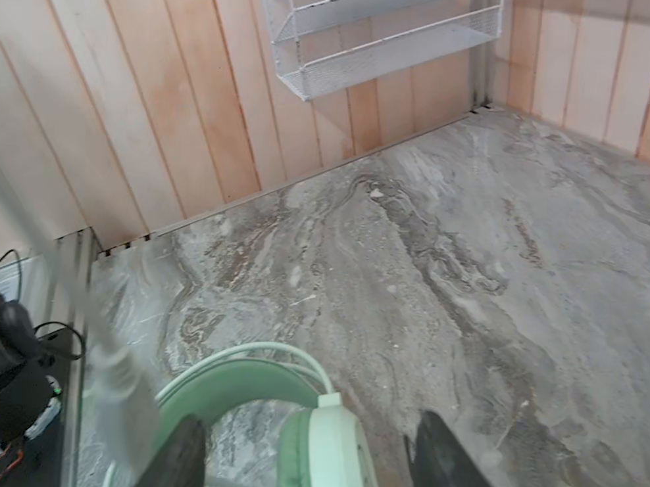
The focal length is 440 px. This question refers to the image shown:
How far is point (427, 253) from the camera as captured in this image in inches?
20.39

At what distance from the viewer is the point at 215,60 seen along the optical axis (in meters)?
0.634

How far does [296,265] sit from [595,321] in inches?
12.01

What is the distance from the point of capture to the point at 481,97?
834 mm

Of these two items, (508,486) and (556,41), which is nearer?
(508,486)

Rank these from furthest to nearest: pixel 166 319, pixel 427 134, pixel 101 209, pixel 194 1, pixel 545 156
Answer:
1. pixel 427 134
2. pixel 101 209
3. pixel 545 156
4. pixel 194 1
5. pixel 166 319

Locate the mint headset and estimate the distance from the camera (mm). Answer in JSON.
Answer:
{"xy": [327, 454], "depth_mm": 260}

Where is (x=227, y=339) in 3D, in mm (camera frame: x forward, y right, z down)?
(469, -103, 90)

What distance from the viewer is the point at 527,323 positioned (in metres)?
0.426

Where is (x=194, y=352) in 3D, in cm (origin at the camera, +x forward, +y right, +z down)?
(46.4, -13.5, 10.2)

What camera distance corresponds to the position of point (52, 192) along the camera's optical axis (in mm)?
638

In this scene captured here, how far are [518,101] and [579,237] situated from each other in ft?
1.217

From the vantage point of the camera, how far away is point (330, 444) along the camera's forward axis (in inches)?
10.42

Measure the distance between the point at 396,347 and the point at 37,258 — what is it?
0.527 meters

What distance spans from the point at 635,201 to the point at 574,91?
8.94 inches

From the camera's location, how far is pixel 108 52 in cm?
57.4

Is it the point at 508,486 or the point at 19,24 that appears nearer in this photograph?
the point at 508,486

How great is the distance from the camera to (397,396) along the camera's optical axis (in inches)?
15.43
